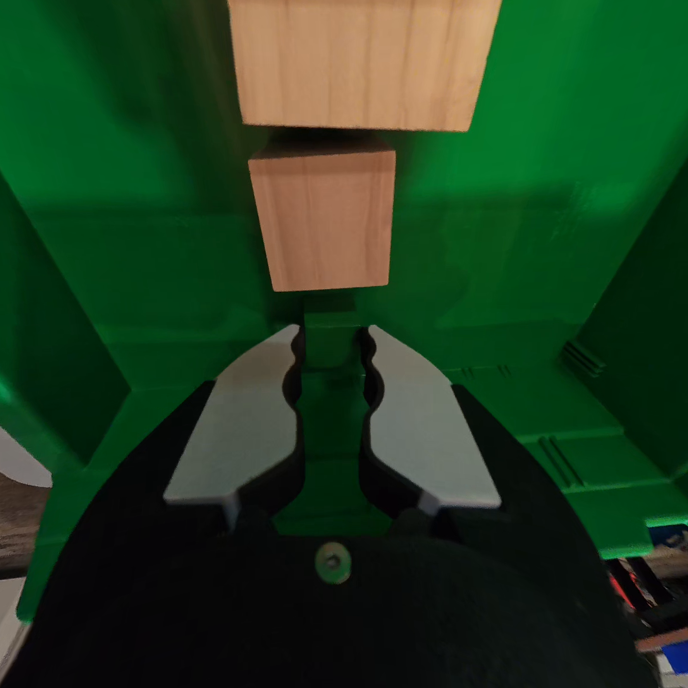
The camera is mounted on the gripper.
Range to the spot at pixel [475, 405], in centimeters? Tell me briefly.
The spot at pixel [475, 405] sits 9 cm from the camera.
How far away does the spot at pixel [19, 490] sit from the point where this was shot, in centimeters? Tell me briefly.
From where the picture was taken, the spot at pixel [19, 490] is about 139 cm away.
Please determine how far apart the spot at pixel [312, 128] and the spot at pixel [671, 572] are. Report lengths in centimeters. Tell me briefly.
distance from the spot at pixel [312, 128] to the spot at pixel [671, 572] is roughly 545 cm
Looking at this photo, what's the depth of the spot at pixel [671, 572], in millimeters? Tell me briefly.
From the lens, the spot at pixel [671, 572] is about 3426 mm away.
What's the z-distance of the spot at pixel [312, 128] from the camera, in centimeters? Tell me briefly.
The depth of the spot at pixel [312, 128] is 10 cm.
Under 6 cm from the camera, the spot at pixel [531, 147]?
no
